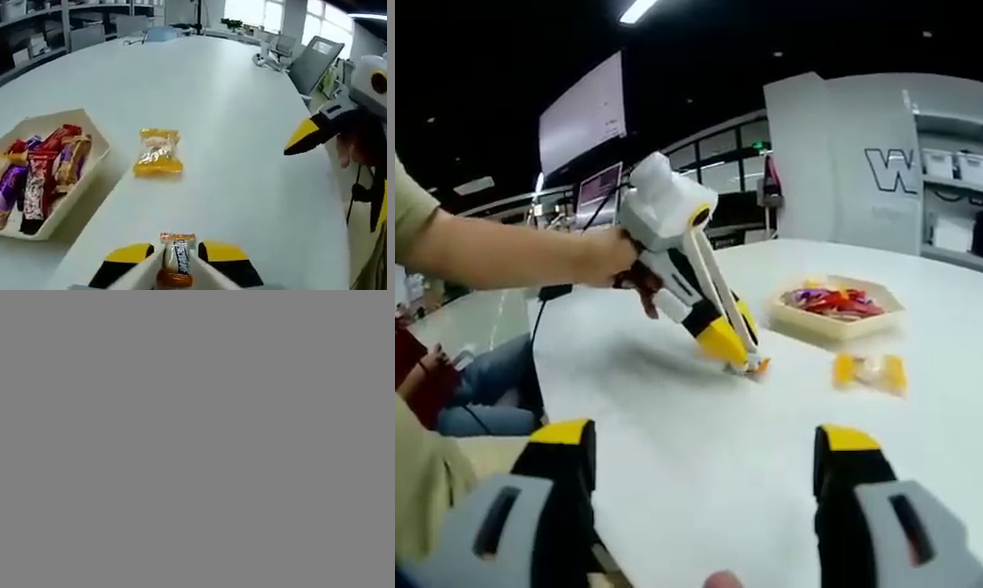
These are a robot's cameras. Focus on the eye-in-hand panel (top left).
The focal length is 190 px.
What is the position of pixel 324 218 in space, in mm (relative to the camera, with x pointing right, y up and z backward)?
(153, -78, -163)

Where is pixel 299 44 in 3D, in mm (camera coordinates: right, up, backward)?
(3018, 2841, -4055)

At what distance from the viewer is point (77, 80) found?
0.425m

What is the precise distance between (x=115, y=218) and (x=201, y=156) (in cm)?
12.0

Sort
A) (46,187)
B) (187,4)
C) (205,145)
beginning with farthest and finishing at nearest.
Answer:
(187,4)
(205,145)
(46,187)

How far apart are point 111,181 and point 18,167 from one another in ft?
0.374

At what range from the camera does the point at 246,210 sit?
16.8cm

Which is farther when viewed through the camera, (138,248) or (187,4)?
(187,4)

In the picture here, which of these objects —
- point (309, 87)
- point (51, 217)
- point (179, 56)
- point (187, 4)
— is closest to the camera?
point (51, 217)

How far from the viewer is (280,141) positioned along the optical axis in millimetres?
268

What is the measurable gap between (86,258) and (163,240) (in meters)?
0.067

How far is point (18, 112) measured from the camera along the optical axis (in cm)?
28.4

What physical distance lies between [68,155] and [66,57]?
933mm

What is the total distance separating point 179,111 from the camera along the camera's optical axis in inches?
11.95

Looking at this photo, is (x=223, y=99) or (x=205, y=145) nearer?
(x=205, y=145)

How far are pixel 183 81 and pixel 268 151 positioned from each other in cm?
26.5

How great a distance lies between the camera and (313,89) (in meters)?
0.686

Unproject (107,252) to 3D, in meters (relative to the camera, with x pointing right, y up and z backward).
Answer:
(-0.067, -0.085, -0.120)

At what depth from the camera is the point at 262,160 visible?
8.95 inches

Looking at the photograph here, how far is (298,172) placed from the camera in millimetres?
218

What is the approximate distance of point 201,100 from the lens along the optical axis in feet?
1.127

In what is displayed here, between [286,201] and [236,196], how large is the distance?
59 mm

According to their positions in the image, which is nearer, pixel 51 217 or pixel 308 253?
pixel 51 217
